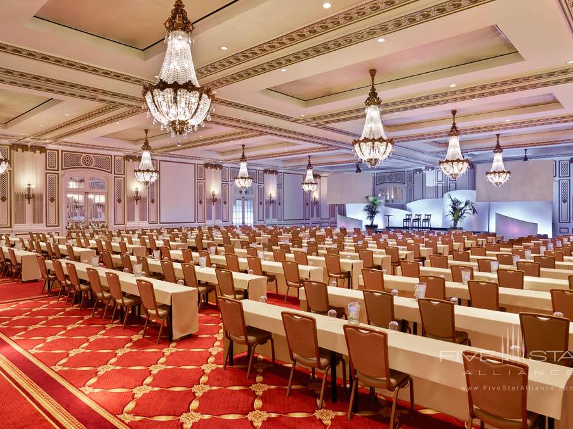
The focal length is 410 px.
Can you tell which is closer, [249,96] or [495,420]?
[495,420]

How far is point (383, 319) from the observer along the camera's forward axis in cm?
455

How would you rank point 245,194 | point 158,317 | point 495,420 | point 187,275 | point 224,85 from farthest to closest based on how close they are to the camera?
point 245,194 → point 224,85 → point 187,275 → point 158,317 → point 495,420

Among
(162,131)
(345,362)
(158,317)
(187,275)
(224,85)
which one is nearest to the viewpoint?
(345,362)

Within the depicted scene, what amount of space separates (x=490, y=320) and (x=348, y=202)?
19.1 meters

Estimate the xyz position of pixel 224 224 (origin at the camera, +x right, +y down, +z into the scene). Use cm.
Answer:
(-352, 54, 2340)

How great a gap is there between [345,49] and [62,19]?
4.40m

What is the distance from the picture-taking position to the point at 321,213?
2972cm

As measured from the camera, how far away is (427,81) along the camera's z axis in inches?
347

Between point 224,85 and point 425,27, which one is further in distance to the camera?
point 224,85

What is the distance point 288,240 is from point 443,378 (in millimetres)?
11814

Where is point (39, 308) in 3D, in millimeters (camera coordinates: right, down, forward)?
(-4276, 1636, 7201)

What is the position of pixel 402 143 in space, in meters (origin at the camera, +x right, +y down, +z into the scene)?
(4.71, -2.88, 16.54)

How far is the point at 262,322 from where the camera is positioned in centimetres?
416

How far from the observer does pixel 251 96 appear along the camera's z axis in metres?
9.79

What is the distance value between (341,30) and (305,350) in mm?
4730

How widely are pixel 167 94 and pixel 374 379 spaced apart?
3992 mm

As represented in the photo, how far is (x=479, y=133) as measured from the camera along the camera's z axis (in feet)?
46.6

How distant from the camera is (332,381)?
12.0 ft

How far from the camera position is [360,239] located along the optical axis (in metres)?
13.8

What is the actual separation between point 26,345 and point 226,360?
9.10 ft

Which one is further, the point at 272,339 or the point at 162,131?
the point at 162,131

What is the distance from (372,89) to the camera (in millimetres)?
8345
